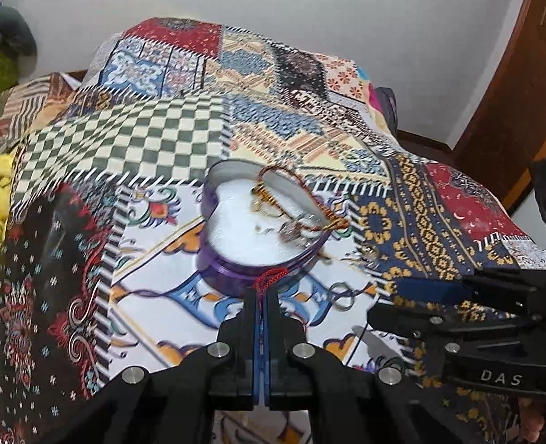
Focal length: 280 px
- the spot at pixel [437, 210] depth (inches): 11.7
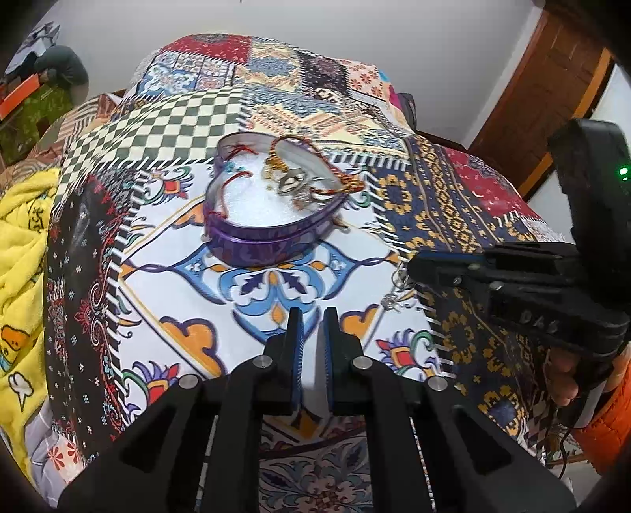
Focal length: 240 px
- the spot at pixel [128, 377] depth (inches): 3.3
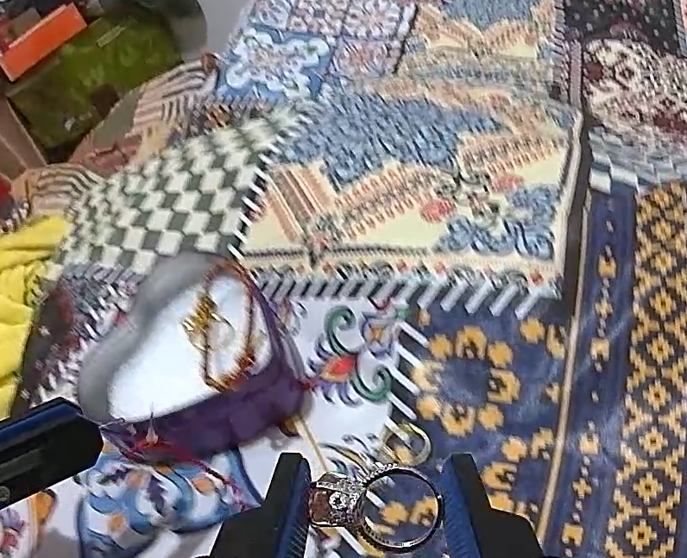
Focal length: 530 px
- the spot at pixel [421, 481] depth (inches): 7.3
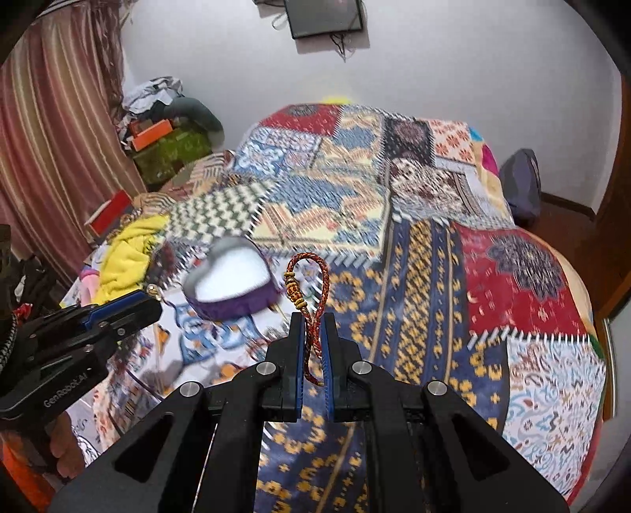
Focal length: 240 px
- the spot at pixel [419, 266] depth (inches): 9.3
